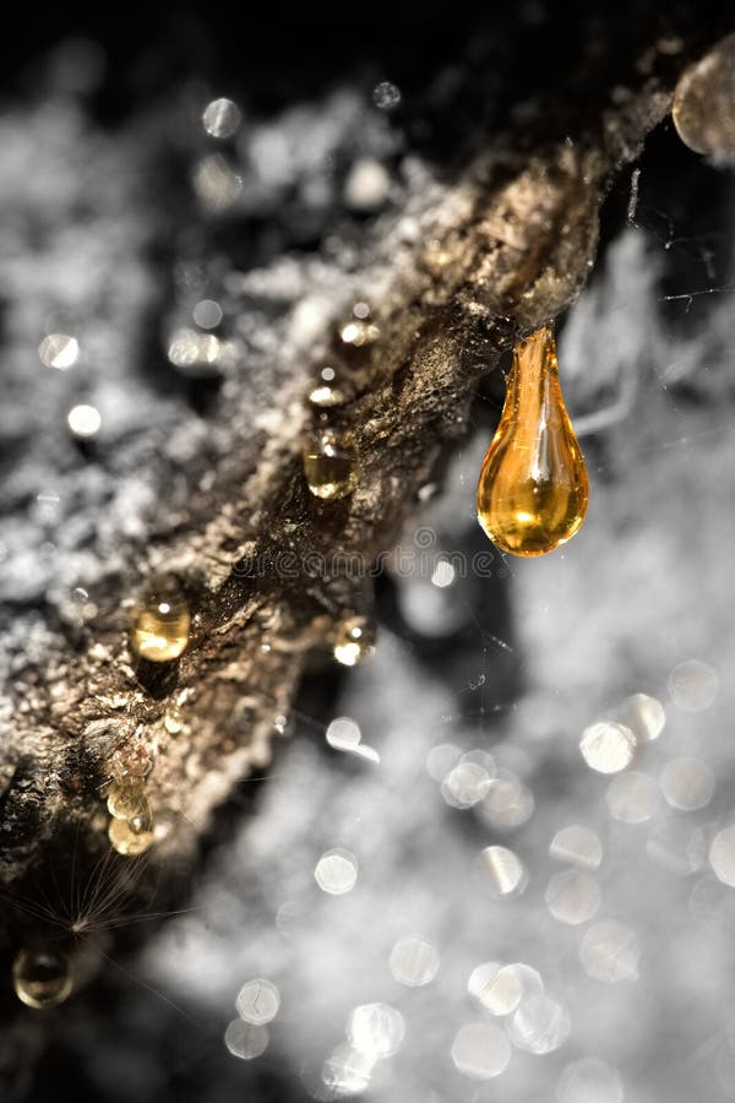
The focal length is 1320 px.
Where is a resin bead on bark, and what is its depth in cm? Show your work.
Pixel: (532, 460)
Endpoints: (529, 553), (542, 327)
Size in pixels = sqrt((542 - 529)^2 + (553 - 327)^2) = 226 px
Real size: about 1.5 cm
Depth = focal length * real size / size in pixels = 1320 * 1.5 / 226 = 8.8 cm
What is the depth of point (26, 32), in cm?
6.7
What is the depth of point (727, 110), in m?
0.077
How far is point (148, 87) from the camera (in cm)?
6.8
